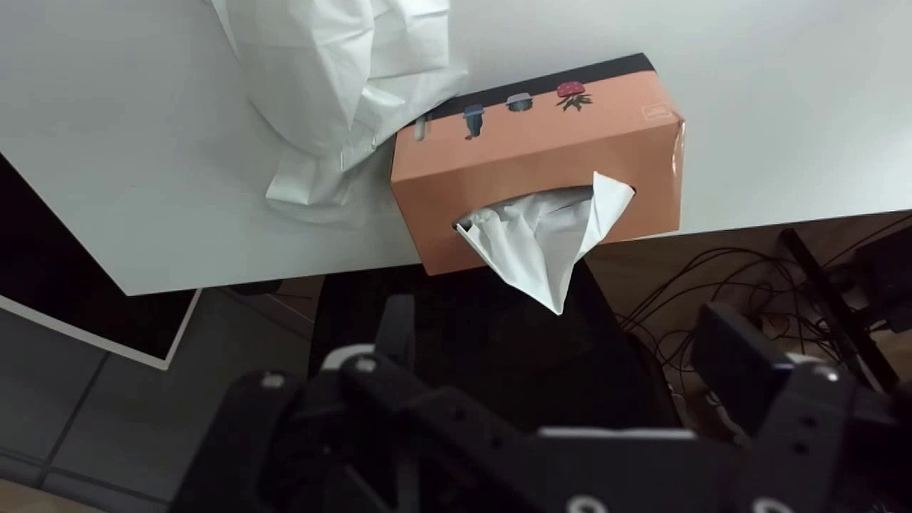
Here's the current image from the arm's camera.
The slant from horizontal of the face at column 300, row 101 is 30 degrees.
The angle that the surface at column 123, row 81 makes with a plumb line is 90 degrees.
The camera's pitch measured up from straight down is 44 degrees.
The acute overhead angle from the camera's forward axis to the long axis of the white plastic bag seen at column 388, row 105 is 53 degrees.
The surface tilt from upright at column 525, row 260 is 6 degrees.
